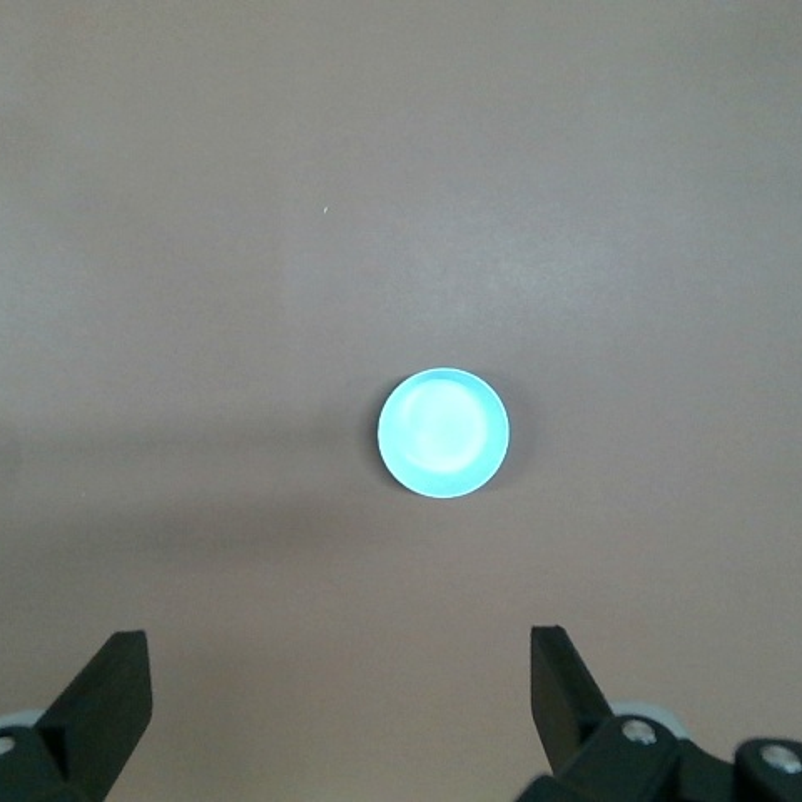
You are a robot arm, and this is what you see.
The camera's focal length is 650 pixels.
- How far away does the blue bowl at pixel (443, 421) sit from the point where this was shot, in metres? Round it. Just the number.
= 0.63
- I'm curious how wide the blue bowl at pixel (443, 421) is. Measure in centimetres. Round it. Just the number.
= 12
